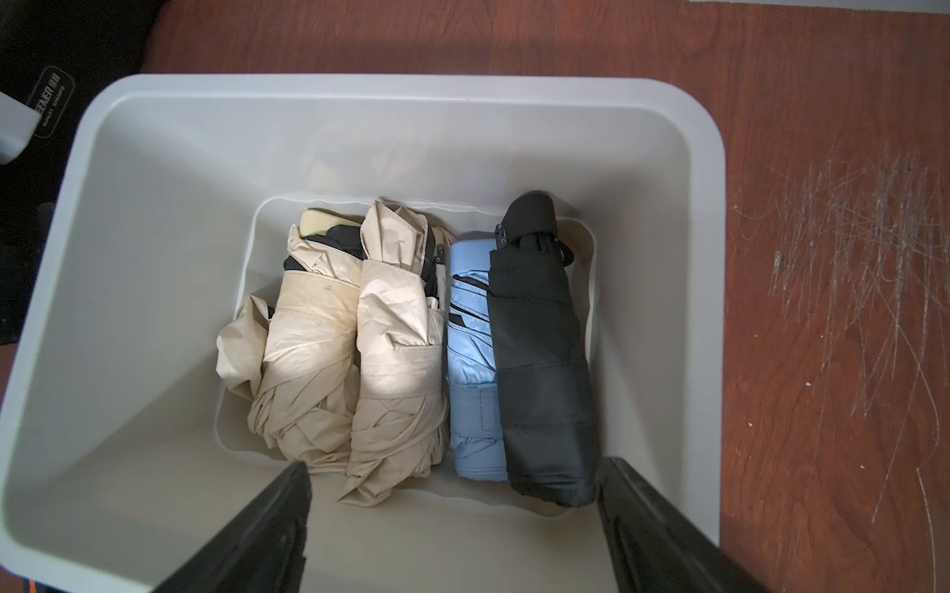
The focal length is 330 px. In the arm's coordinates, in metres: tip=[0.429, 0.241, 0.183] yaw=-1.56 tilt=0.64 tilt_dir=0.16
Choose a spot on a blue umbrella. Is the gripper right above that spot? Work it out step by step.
Blue umbrella: pixel (471, 334)
Spot straight below the gripper: (485, 411)
Error right in the picture ~ -0.010 m
Error up in the picture ~ 0.046 m
Picture right, in the arm's axes = (cos(yaw), sin(yaw)) = (cos(-1.56), sin(-1.56)) = (0.011, -1.000)
Picture up, in the arm's axes = (-sin(yaw), cos(yaw)) = (1.000, 0.011)
Move = error right * picture right + error up * picture up = -0.010 * (0.011, -1.000) + 0.046 * (1.000, 0.011) = (0.046, 0.011) m
Goal = tip + move = (0.429, 0.241) + (0.046, 0.011) = (0.475, 0.252) m
Length of the move = sqrt(0.046**2 + 0.011**2) = 0.047 m
Lined up (within 0.02 m)? 0.047 >= 0.02, so no
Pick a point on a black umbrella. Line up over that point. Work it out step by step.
Black umbrella: pixel (540, 349)
Spot straight below the gripper: (485, 411)
Error right in the picture ~ 0.032 m
Error up in the picture ~ 0.037 m
Picture right, in the arm's axes = (cos(yaw), sin(yaw)) = (cos(-1.56), sin(-1.56)) = (0.011, -1.000)
Picture up, in the arm's axes = (-sin(yaw), cos(yaw)) = (1.000, 0.011)
Move = error right * picture right + error up * picture up = 0.032 * (0.011, -1.000) + 0.037 * (1.000, 0.011) = (0.037, -0.032) m
Goal = tip + move = (0.429, 0.241) + (0.037, -0.032) = (0.466, 0.209) m
Length of the move = sqrt(0.037**2 + (-0.032)**2) = 0.049 m
Lined up to begin with (within 0.02 m)? 0.049 >= 0.02, so no
